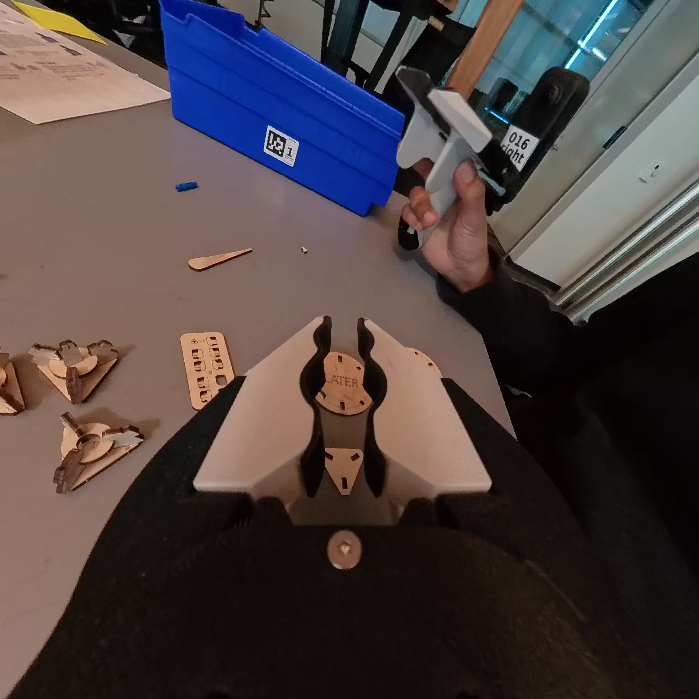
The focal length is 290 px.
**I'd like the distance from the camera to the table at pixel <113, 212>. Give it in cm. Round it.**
Close to 22 centimetres.

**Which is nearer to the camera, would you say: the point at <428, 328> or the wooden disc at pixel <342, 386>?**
It's the wooden disc at pixel <342, 386>.

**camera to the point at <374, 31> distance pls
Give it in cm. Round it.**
The depth is 439 centimetres.

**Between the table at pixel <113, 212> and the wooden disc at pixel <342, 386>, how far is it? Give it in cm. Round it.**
I get 22 centimetres.

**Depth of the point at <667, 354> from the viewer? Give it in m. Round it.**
The depth is 0.21 metres.

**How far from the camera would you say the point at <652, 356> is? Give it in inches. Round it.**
About 9 inches.

